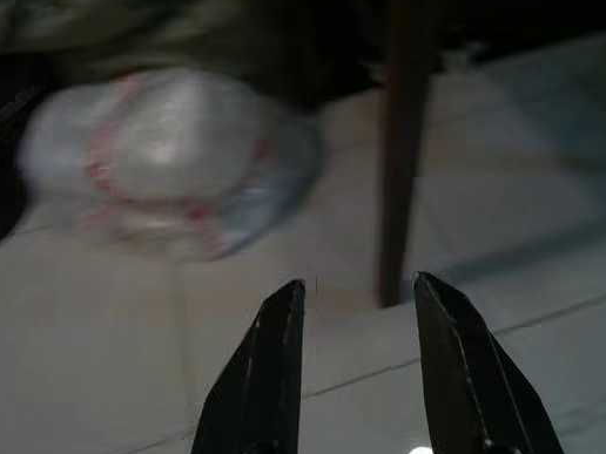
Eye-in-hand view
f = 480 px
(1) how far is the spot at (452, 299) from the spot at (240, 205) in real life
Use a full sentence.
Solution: Going straight from the spot at (240, 205) to the spot at (452, 299) covers 83.5 cm.
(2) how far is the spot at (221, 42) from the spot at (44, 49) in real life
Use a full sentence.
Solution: Going straight from the spot at (44, 49) to the spot at (221, 42) covers 31.1 cm.
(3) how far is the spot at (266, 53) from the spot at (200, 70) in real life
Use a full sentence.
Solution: Going straight from the spot at (200, 70) to the spot at (266, 53) covers 14.4 cm.
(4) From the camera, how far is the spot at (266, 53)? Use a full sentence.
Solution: The camera sees the spot at (266, 53) at a depth of 96.6 cm.
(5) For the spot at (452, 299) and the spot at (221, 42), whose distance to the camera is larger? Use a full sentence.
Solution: Of the spot at (452, 299) and the spot at (221, 42), the camera is farther from the spot at (221, 42).
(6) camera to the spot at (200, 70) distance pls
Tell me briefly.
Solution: The spot at (200, 70) sits 90.5 cm from the camera.
